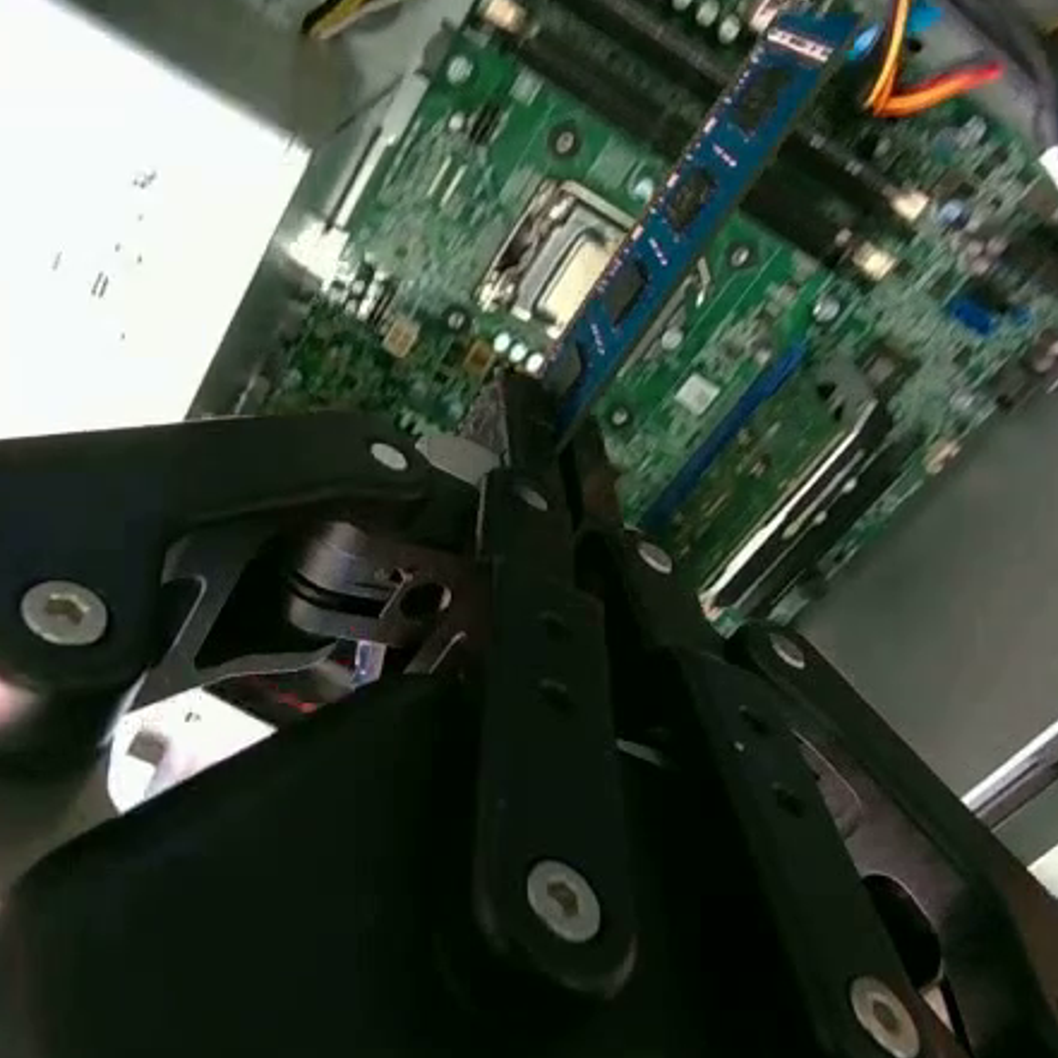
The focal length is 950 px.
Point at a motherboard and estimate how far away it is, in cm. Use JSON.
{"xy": [867, 301], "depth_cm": 34.5}
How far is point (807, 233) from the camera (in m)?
0.330
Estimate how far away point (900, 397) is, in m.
0.362
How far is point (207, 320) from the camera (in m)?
0.218
